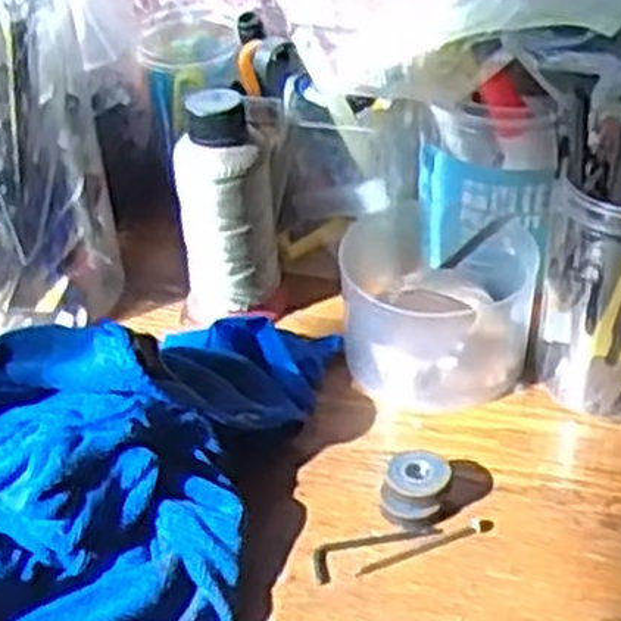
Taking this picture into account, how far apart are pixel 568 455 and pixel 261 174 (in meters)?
0.21

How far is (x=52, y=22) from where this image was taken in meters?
0.57

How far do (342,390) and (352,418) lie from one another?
1.8 cm

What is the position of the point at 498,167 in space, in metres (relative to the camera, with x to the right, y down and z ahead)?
(0.097, -0.074, 0.587)

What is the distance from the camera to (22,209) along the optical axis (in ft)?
1.92

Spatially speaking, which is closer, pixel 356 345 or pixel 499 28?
pixel 499 28

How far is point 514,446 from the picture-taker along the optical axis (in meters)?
0.53

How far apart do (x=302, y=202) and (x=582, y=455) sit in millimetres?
220

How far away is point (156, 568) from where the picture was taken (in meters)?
0.45

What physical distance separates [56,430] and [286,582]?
11.6 cm

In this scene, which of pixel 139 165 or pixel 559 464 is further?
pixel 139 165

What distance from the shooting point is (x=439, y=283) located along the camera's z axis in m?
0.58

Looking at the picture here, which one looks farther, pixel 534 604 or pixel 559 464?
pixel 559 464

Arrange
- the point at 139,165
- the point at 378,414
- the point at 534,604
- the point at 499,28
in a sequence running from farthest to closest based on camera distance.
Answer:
the point at 139,165 → the point at 378,414 → the point at 499,28 → the point at 534,604

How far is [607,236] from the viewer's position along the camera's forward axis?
0.49 m

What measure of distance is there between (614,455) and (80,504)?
248mm

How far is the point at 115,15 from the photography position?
0.68 m

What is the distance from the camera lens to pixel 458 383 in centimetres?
55.4

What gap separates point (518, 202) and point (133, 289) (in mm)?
259

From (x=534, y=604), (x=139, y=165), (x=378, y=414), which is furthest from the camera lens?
(x=139, y=165)

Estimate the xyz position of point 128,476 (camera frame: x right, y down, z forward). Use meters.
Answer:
(-0.076, 0.069, 0.460)

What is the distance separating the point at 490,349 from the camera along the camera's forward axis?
1.819 feet

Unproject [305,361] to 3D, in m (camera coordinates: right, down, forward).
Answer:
(-0.003, 0.026, 0.564)
